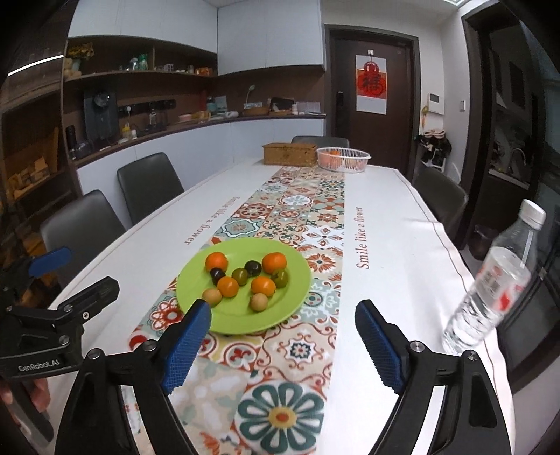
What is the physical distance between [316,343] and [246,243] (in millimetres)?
235

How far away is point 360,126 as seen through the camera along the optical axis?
1957mm

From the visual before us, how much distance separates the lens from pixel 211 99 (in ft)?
6.331

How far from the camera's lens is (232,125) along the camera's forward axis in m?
1.829

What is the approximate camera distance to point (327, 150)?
39.95 inches

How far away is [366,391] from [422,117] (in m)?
2.348

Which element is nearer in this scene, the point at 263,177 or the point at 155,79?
the point at 263,177

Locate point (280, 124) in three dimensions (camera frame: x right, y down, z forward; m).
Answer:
(-0.026, -1.055, 1.748)

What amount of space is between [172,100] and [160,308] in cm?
199.1

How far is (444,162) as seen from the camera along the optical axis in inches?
60.04

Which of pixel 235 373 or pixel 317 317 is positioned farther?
pixel 317 317

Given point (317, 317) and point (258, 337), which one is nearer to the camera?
point (258, 337)

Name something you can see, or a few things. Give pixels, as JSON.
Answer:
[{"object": "water bottle", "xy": [494, 284]}]

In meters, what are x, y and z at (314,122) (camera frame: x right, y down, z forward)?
(0.270, -1.040, 1.684)

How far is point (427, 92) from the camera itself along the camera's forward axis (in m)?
1.384

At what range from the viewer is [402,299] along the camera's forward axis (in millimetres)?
304

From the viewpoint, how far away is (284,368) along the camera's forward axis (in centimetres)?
22.5

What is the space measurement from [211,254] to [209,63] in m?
2.251
